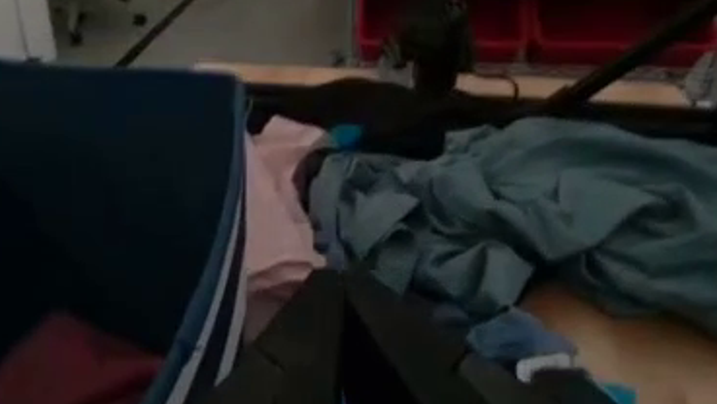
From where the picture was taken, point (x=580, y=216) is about 583 mm away.
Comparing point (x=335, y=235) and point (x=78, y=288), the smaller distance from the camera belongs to point (x=78, y=288).
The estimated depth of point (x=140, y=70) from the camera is 358 mm.
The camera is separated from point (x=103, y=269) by 434 mm.
